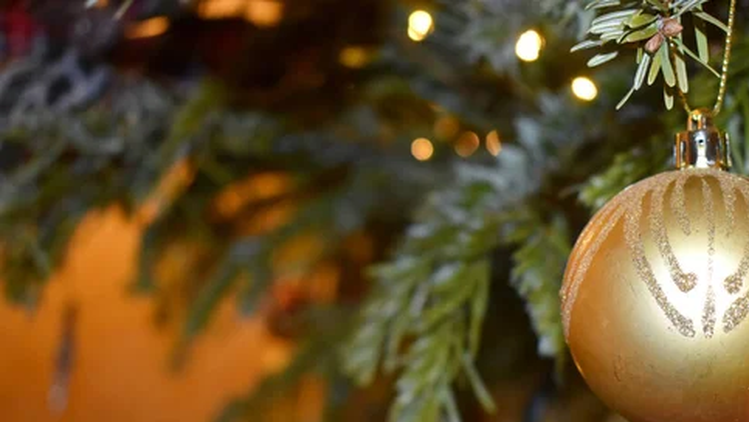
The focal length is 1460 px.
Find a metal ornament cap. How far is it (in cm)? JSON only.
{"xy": [701, 143], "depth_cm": 33.6}
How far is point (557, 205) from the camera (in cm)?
43.3
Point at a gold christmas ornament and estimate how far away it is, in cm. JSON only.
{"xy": [695, 297], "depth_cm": 31.4}
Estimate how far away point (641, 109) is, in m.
0.413
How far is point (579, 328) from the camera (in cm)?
32.6
